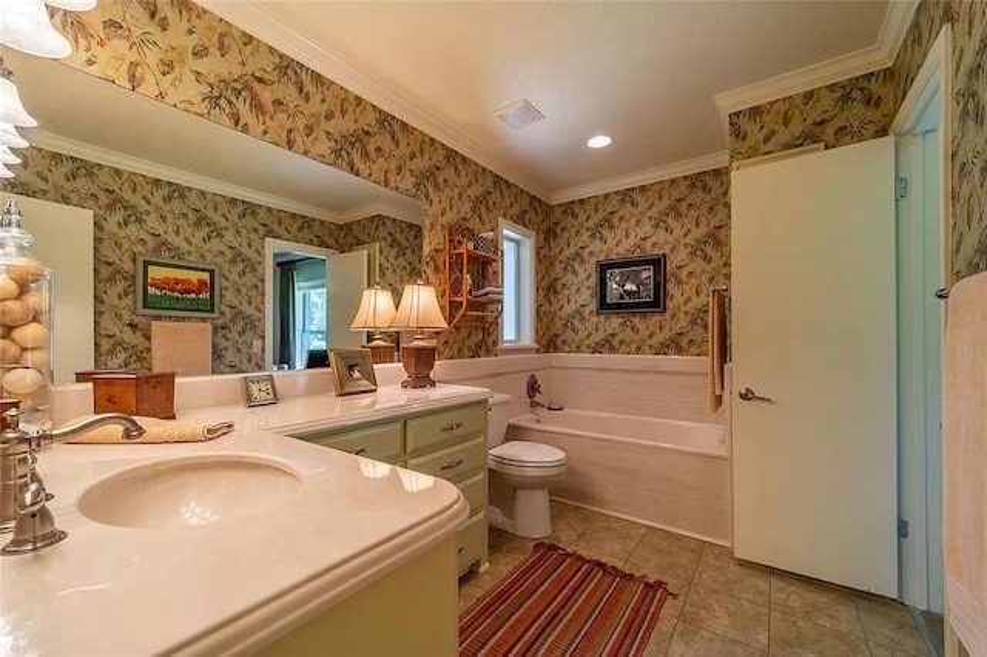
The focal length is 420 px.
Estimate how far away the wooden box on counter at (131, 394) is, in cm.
122.6
